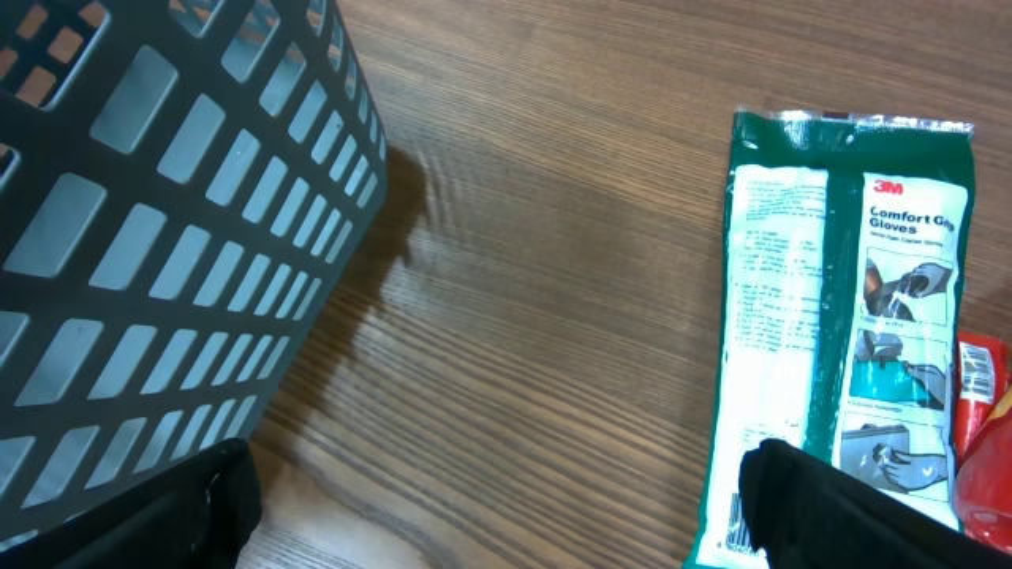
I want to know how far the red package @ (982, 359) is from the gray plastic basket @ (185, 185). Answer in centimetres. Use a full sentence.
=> Measured point to point, the red package @ (982, 359) and the gray plastic basket @ (185, 185) are 39.2 centimetres apart.
